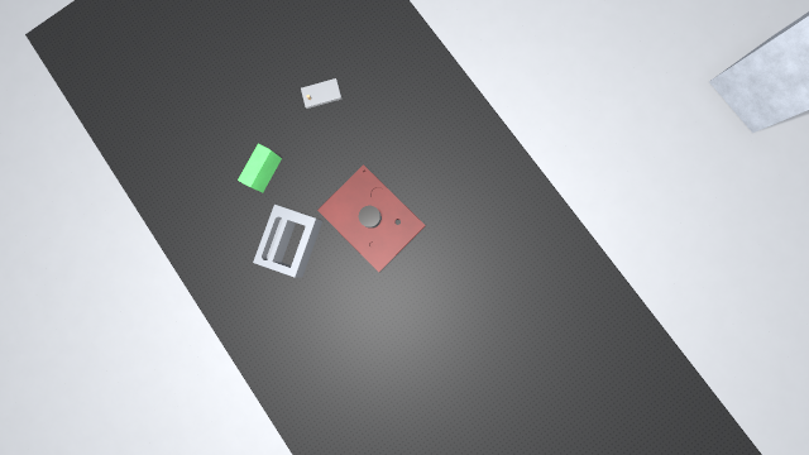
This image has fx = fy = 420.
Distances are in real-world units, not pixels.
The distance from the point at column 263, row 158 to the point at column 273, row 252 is 7.5 inches.
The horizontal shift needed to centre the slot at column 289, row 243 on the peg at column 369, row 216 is 6.7 inches.
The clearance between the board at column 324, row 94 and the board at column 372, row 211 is 6.3 inches.
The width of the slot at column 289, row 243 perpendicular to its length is 1.6 inches.
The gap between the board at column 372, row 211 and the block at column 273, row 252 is 0.4 inches.
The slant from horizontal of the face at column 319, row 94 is 0°.
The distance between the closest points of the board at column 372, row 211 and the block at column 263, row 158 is 5.1 inches.
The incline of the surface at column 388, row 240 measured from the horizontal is 0°.
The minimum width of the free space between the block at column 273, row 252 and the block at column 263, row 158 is 2.2 inches.
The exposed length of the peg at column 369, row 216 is 1.2 inches.
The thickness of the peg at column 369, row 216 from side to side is 1.7 inches.
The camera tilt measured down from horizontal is 84°.
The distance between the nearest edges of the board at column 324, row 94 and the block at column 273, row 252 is 8.9 inches.
